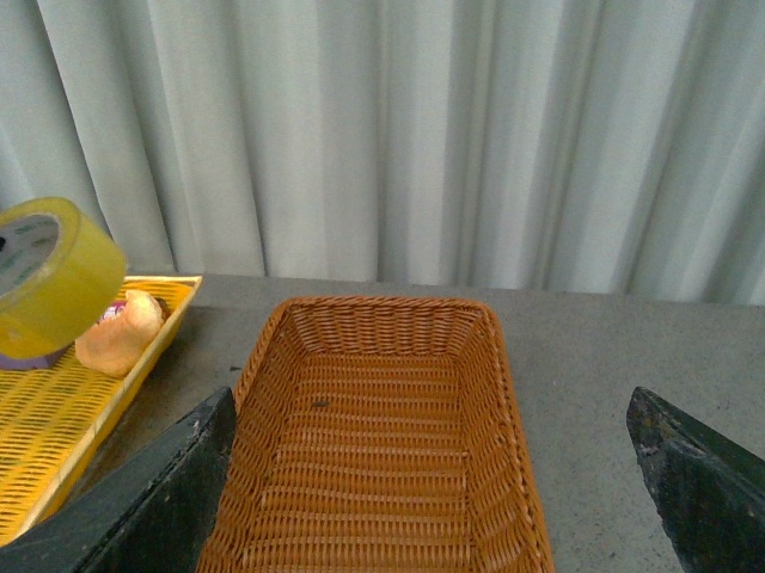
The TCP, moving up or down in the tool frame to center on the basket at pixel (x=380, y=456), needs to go 26 cm down.
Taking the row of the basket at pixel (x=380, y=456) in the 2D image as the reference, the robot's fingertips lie above it.
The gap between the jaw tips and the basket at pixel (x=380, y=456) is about 34 cm.
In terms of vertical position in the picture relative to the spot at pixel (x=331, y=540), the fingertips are further up.
